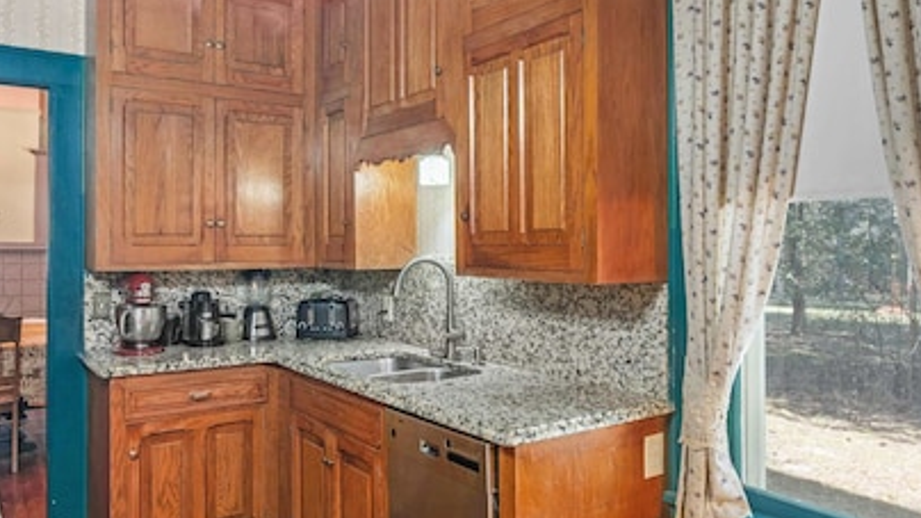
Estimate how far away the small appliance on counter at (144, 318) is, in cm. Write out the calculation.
Edges: (141, 273), (141, 353)
Real size ≈ 36.0 cm
Size in the image = 353 − 273 = 80 px
Focal length ≈ 780 px
Distance = focal length × real size ÷ size in the image = 780 × 36.0 ÷ 80 = 351.0 cm
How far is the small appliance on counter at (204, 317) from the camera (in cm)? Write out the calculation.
Edges: (206, 289), (206, 346)
Real size ≈ 27.2 cm
Size in the image = 346 − 289 = 57 px
Distance = focal length × real size ÷ size in the image = 780 × 27.2 ÷ 57 = 372.2 cm
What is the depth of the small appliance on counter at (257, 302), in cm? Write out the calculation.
Edges: (255, 271), (259, 342)
Real size ≈ 35.3 cm
Size in the image = √((259 − 255)² + (342 − 271)²) = 71 px
Distance = focal length × real size ÷ size in the image = 780 × 35.3 ÷ 71 = 387.8 cm
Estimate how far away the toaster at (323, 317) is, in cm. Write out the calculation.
Edges: (295, 317), (360, 317)
Real size ≈ 32.2 cm
Size in the image = 360 − 295 = 65 px
Distance = focal length × real size ÷ size in the image = 780 × 32.2 ÷ 65 = 386.4 cm
